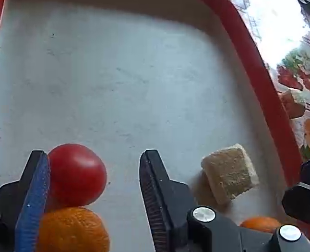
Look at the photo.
The distance of the orange located at x=71, y=241 from the red tomato located at x=77, y=174 is about thirty-three millimetres.
Measured from the camera, the orange located at x=71, y=241 is one hundred twelve millimetres away.
Seen from the camera, the red tomato located at x=77, y=174 lies at a depth of one hundred thirty-three millimetres.
The distance from the camera to the point at x=102, y=238 is one hundred twenty-one millimetres.
Along the camera's viewing axis, the point at x=124, y=231 is one hundred fifty-two millimetres out.
From the lens, the point at x=145, y=158 is about one hundred nineteen millimetres away.
From the look of it, the point at x=263, y=86 is two hundred twenty-seven millimetres from the camera.
